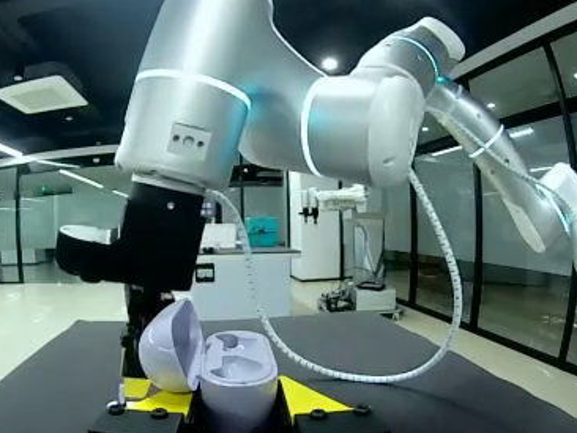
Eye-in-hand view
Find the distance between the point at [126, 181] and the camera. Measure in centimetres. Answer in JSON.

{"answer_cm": 465.2}

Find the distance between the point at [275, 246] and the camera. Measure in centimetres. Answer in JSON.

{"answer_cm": 306.2}

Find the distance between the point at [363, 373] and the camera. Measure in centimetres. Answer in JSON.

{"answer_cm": 39.9}

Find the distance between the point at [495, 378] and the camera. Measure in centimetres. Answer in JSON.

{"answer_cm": 34.3}

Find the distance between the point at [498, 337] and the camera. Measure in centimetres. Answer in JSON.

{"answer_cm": 205.1}

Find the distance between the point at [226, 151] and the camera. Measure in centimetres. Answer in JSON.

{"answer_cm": 24.5}

